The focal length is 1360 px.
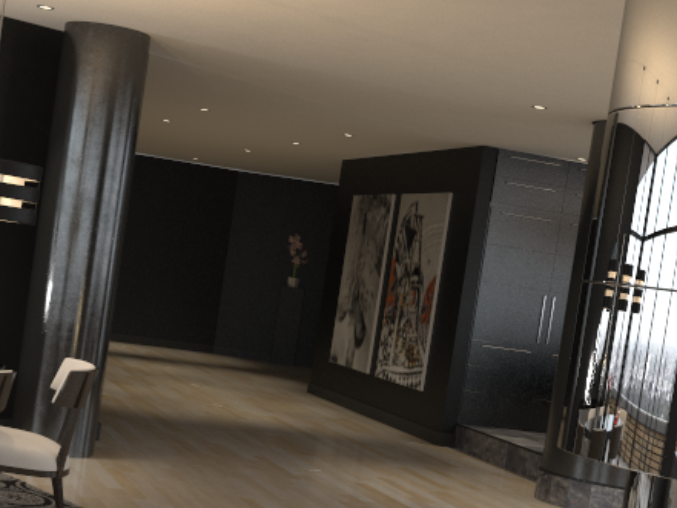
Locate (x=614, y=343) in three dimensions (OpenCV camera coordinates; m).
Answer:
(0.91, 0.30, 4.55)

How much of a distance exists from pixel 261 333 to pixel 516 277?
26.7 feet

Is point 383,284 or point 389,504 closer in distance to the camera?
point 389,504

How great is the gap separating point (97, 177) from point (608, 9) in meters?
3.56

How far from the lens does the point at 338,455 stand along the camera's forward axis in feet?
34.7

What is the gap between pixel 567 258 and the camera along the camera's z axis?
1260cm

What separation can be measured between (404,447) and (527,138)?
9.27ft

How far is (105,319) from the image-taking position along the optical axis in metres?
8.59

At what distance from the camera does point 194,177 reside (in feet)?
65.0

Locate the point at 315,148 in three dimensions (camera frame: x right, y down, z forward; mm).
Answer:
(-258, -1145, 14845)

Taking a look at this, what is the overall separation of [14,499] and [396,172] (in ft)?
26.2

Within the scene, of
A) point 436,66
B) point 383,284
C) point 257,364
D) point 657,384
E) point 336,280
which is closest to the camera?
point 657,384

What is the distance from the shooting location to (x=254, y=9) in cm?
736

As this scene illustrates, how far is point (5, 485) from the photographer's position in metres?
7.13

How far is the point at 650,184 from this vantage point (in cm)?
452

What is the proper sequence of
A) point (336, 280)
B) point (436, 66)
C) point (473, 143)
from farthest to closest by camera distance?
point (336, 280)
point (473, 143)
point (436, 66)

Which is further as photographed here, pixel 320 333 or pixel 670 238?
pixel 320 333

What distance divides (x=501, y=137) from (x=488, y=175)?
0.81 metres

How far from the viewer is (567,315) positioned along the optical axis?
9.81 m

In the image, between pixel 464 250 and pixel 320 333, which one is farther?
pixel 320 333

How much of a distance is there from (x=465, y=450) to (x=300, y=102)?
136 inches

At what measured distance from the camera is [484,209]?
12323 mm

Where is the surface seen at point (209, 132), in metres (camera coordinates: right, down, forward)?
(-1.41, -1.31, 14.76)
